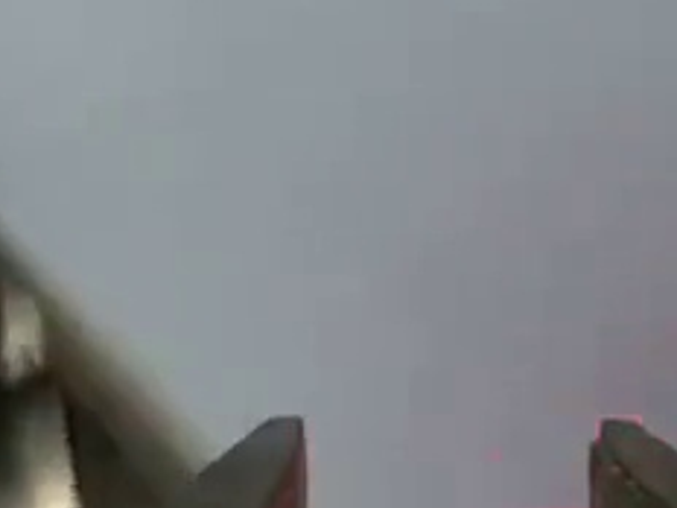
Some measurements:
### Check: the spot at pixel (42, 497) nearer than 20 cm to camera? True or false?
false

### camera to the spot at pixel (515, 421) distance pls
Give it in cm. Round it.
around 28 cm

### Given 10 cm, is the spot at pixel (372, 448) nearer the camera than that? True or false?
false

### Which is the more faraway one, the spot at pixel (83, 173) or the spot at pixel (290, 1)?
the spot at pixel (83, 173)

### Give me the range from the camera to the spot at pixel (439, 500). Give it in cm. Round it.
around 29 cm

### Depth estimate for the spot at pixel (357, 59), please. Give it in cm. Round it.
around 29 cm

